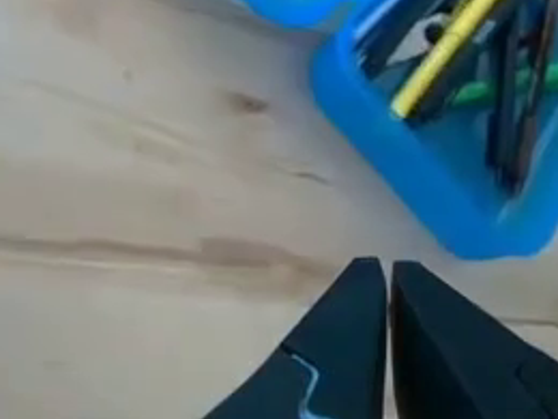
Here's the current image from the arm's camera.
Point (526,291) is how far from the camera (inches)? Use a full sentence.
In camera coordinates, point (526,291) has a depth of 14.0 inches.
Point (460,246) is how far from the camera (inches)? Use a full sentence.
In camera coordinates, point (460,246) has a depth of 12.8 inches.
Point (101,168) is how far from the camera (inches)? Use a full sentence.
In camera coordinates, point (101,168) has a depth of 10.4 inches.
